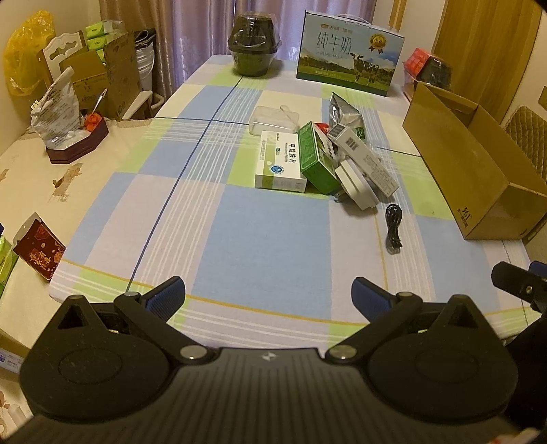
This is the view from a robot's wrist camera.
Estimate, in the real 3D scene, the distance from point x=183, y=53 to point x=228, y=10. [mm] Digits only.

429

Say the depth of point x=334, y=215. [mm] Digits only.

340

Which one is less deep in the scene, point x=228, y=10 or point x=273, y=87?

point x=273, y=87

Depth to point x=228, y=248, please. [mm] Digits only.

293

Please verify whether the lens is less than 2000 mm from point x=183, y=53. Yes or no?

Yes

